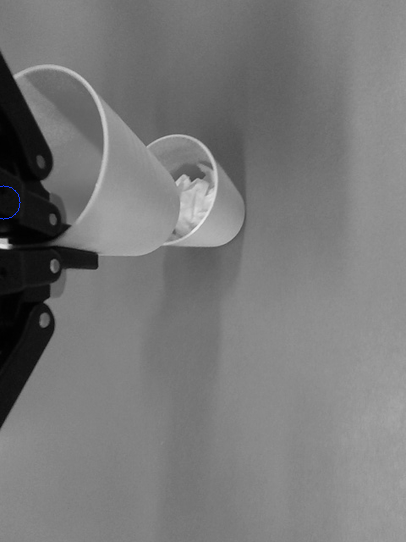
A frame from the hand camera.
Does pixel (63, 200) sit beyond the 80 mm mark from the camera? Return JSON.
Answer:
{"result": true}
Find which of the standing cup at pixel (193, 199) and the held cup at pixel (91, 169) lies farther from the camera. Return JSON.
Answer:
{"result": "standing cup"}
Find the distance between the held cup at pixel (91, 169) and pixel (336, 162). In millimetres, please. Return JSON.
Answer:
{"result_mm": 178}
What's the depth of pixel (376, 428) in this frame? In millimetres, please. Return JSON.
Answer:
{"result_mm": 223}
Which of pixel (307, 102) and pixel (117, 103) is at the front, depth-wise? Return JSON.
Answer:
{"result": "pixel (307, 102)"}
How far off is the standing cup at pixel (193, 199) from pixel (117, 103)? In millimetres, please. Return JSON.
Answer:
{"result_mm": 185}
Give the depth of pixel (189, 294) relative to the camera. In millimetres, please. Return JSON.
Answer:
{"result_mm": 297}
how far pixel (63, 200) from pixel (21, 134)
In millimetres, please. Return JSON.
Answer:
{"result_mm": 92}
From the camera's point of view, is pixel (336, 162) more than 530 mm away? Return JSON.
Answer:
{"result": false}
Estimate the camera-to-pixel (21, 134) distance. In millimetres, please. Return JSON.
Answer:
{"result_mm": 98}
